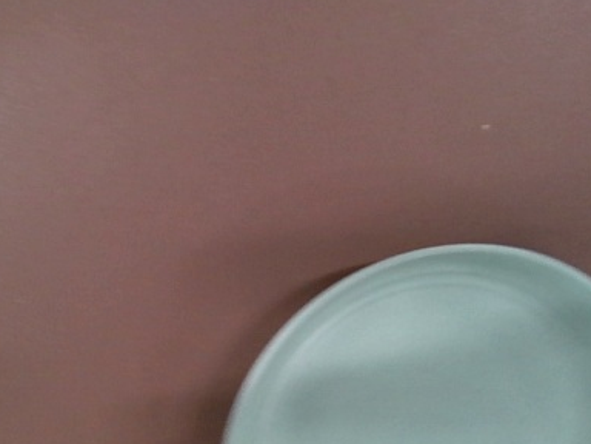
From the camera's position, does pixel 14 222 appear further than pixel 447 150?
No

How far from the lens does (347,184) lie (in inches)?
10.22

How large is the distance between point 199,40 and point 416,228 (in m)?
0.121

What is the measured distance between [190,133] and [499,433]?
0.634 feet

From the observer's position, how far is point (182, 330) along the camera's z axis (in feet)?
0.833

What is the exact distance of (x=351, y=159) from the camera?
10.20 inches

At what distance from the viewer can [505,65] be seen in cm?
26.6

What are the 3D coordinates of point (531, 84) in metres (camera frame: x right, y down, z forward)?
(0.099, -0.058, 0.268)

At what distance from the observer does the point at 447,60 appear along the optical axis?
262 millimetres

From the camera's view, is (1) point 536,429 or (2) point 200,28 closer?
(2) point 200,28

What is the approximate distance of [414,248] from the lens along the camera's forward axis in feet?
0.872

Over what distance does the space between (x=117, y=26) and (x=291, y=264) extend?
0.120 metres

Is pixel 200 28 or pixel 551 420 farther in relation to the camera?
pixel 551 420

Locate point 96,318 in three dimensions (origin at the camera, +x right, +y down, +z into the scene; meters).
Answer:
(-0.086, 0.041, 0.248)

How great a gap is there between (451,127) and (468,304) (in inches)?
3.01

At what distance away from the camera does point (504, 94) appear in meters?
0.266

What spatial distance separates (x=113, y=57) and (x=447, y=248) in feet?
0.507

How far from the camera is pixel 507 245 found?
27.1 centimetres

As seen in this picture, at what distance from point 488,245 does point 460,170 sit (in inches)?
1.55

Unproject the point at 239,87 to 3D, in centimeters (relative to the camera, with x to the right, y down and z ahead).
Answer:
(-2.4, -5.5, 25.1)

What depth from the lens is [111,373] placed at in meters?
0.251
